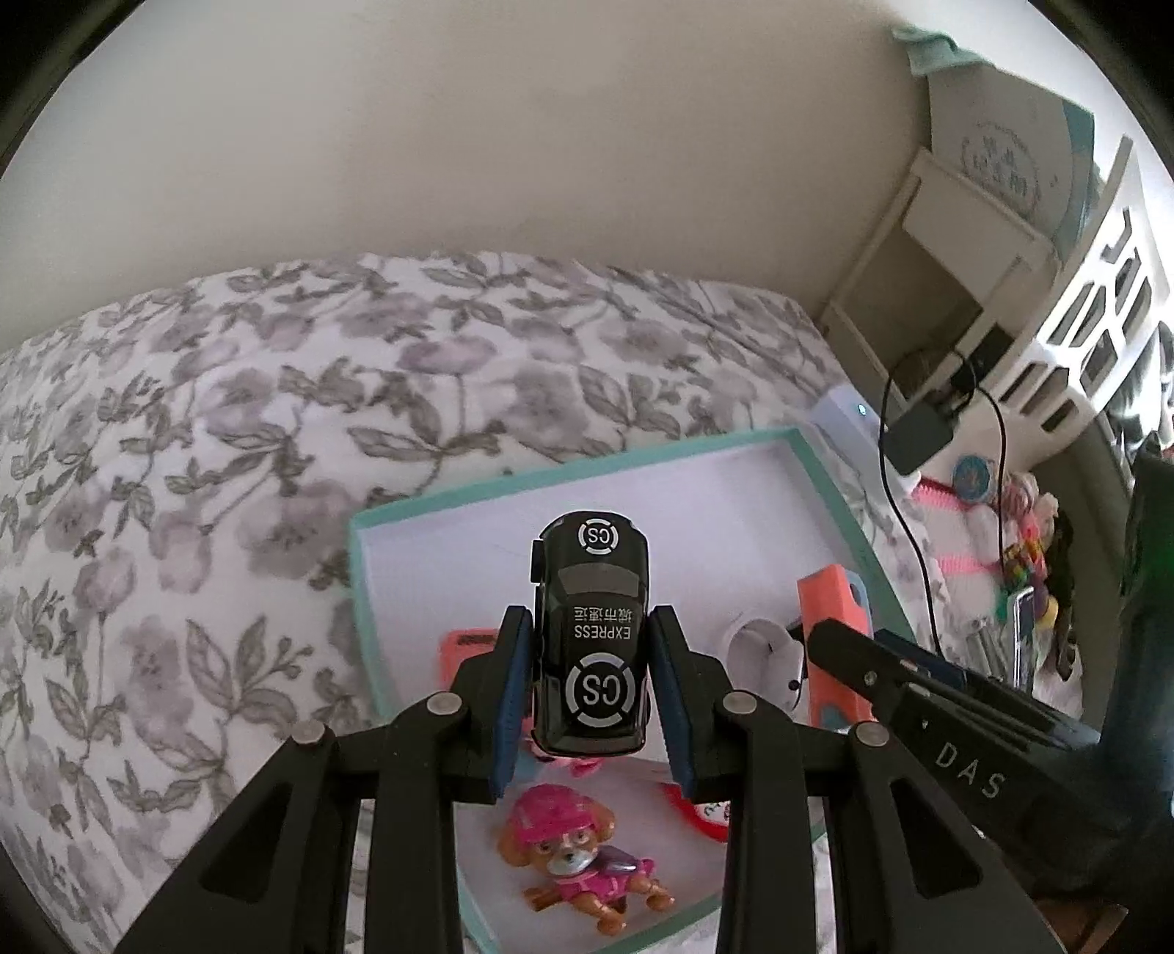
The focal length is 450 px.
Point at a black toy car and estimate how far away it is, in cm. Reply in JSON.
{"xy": [592, 639], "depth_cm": 10.8}
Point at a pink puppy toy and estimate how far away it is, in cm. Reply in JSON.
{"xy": [579, 859], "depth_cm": 13.3}
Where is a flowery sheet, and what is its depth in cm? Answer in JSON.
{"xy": [219, 412], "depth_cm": 23.0}
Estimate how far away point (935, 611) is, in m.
0.28
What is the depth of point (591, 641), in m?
0.11
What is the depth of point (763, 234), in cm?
43.7
